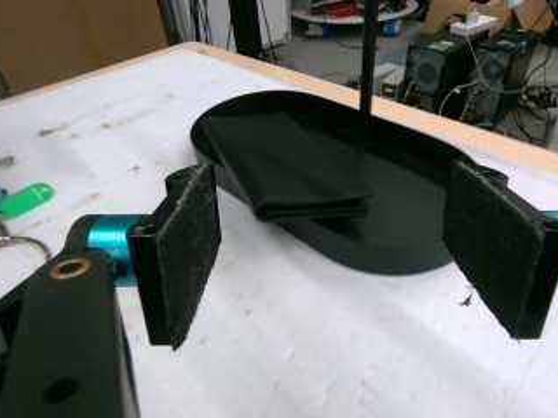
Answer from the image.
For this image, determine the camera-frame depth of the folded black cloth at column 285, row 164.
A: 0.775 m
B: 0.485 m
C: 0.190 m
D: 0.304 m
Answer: D
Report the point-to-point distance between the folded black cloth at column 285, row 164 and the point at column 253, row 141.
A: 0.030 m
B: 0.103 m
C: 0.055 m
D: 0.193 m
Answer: C
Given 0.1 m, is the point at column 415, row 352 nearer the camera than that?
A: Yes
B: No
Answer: B
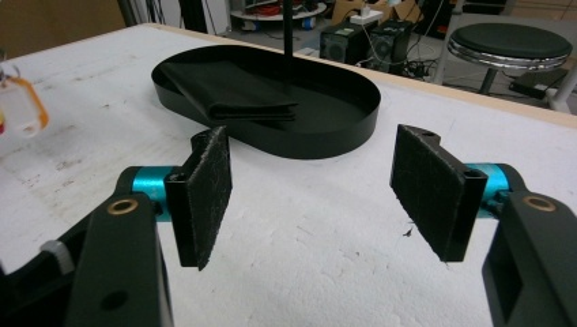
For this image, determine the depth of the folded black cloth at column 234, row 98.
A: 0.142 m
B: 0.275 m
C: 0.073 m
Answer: B
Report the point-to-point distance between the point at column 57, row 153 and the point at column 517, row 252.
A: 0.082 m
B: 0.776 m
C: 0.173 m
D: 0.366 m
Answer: D
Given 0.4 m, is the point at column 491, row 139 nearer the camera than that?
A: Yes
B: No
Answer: A
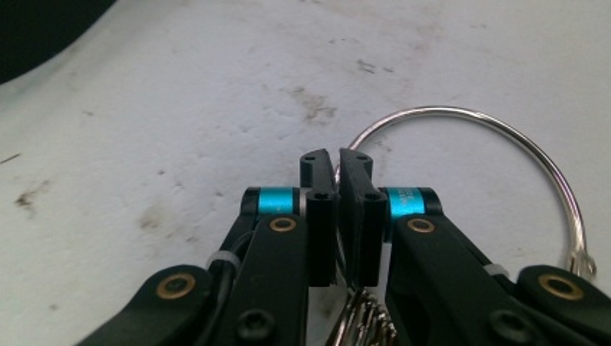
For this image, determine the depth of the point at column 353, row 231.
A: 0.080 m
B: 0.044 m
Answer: A
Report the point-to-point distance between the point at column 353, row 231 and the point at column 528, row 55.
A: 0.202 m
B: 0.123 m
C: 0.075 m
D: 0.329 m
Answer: B
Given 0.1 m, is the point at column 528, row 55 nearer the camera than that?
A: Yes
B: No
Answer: B
